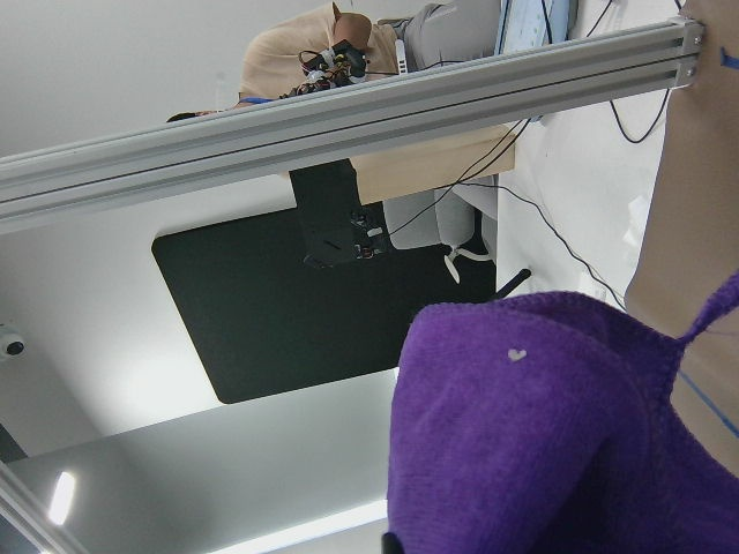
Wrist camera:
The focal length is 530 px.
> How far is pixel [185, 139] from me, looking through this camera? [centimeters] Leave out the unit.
48.0
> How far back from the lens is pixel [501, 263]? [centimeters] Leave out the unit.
159.4
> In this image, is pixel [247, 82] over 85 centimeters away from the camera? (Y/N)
Y
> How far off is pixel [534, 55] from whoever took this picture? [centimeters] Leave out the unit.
51.6
